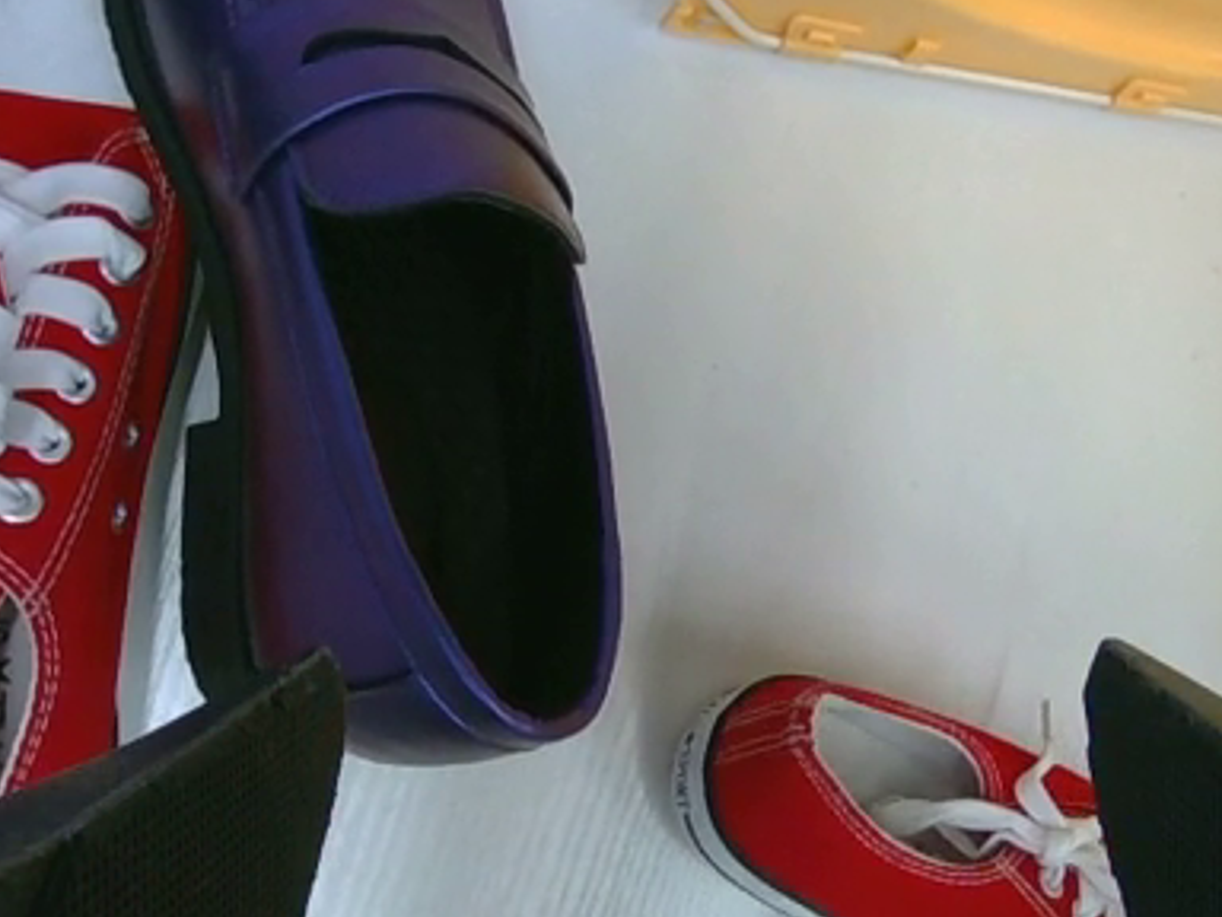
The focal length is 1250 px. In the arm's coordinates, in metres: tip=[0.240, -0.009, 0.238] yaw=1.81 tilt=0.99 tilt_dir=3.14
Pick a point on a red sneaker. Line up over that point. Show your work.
Red sneaker: at (914, 835)
Spot straight below the gripper: (489, 633)
Gap right in the image ≈ 0.131 m
Gap up in the image ≈ -0.063 m
Image right, in the arm's axes = (cos(yaw), sin(yaw)) = (cos(1.81), sin(1.81)) = (-0.237, 0.972)
Image up, in the arm's axes = (-sin(yaw), cos(yaw)) = (-0.972, -0.237)
Move = gap right × image right + gap up × image up = 0.131 × (-0.237, 0.972) + (-0.063) × (-0.972, -0.237) = (0.030, 0.142) m
Goal = tip + move = (0.240, -0.009) + (0.030, 0.142) = (0.270, 0.133) m
Distance to move = √(0.030² + 0.142²) = 0.145 m
Already lined up (within 0.02 m)? 0.145 ≥ 0.02, so no
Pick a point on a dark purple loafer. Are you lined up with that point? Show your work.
Dark purple loafer: at (405, 574)
Spot straight below the gripper: (489, 633)
Gap right in the image ≈ -0.024 m
Gap up in the image ≈ 0.013 m
Image right, in the arm's axes = (cos(yaw), sin(yaw)) = (cos(1.81), sin(1.81)) = (-0.237, 0.972)
Image up, in the arm's axes = (-sin(yaw), cos(yaw)) = (-0.972, -0.237)
Move = gap right × image right + gap up × image up = -0.024 × (-0.237, 0.972) + 0.013 × (-0.972, -0.237) = (-0.007, -0.026) m
Goal = tip + move = (0.240, -0.009) + (-0.007, -0.026) = (0.233, -0.035) m
Distance to move = √((-0.007)² + (-0.026)²) = 0.027 m
Lined up (within 0.02 m)? 0.027 ≥ 0.02, so no
